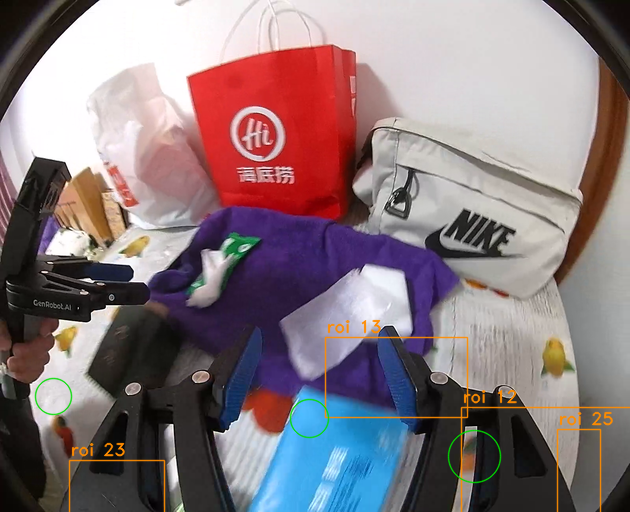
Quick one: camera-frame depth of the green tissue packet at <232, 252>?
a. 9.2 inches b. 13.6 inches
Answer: b
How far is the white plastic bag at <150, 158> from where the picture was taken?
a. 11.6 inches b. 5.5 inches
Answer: a
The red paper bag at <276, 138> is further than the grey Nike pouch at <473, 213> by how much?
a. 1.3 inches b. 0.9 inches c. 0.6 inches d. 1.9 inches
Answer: d
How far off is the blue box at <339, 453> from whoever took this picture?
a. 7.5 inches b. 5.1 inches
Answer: b
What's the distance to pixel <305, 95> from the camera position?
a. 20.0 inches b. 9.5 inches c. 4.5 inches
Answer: b
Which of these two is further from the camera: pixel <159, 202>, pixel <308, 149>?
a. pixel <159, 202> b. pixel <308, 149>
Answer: a
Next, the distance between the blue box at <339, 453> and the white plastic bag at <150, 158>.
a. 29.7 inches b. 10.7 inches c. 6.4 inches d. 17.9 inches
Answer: d
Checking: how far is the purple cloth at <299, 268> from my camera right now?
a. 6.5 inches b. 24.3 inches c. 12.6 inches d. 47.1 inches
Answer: c
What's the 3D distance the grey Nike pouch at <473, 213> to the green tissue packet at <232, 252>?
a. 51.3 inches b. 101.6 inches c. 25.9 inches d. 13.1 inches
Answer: d
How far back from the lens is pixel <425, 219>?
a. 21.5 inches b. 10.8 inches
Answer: b
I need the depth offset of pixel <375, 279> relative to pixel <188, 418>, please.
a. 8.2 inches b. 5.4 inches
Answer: a
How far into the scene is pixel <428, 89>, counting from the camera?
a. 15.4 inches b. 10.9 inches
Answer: b
